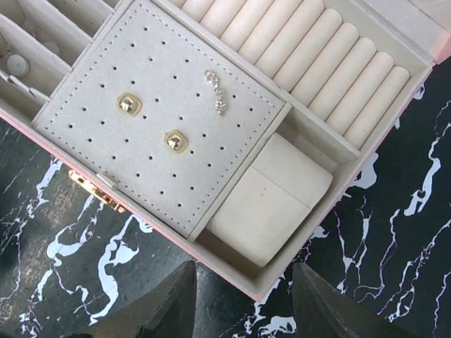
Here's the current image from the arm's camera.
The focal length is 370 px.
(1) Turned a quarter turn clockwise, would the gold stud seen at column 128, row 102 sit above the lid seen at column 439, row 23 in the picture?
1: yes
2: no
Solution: 1: yes
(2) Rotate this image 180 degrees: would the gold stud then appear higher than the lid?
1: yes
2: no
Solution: 1: yes
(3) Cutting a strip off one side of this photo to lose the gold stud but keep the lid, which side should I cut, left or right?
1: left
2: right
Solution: 1: left
